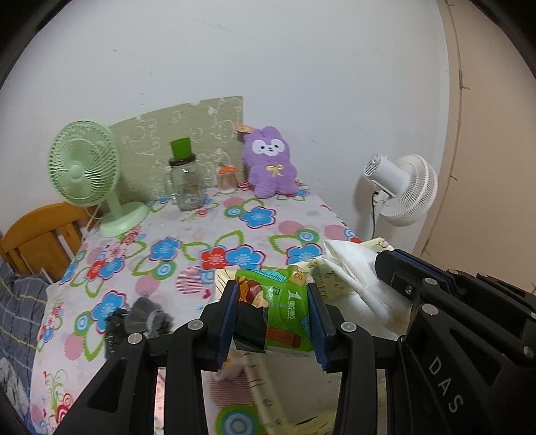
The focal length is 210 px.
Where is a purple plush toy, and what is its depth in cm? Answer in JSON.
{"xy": [267, 154], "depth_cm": 51.8}
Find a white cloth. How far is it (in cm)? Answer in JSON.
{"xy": [350, 260], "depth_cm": 13.0}
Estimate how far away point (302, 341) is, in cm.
9.9
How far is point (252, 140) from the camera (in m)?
0.534
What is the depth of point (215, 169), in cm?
61.0
